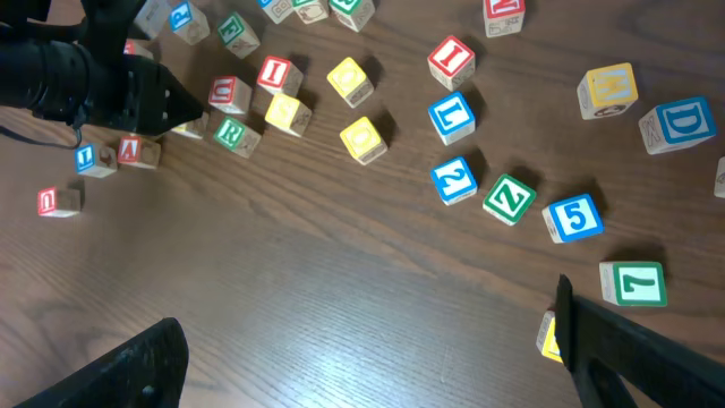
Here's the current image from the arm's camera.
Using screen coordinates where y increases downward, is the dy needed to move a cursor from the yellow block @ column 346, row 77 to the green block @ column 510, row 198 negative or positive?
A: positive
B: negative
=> A: positive
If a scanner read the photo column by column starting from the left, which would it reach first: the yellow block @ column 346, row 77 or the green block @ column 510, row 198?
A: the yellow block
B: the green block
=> A: the yellow block
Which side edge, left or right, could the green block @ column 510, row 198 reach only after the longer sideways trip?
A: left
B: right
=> A: left
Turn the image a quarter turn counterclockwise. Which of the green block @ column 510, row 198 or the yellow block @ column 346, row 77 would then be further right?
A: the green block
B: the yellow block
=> A: the green block
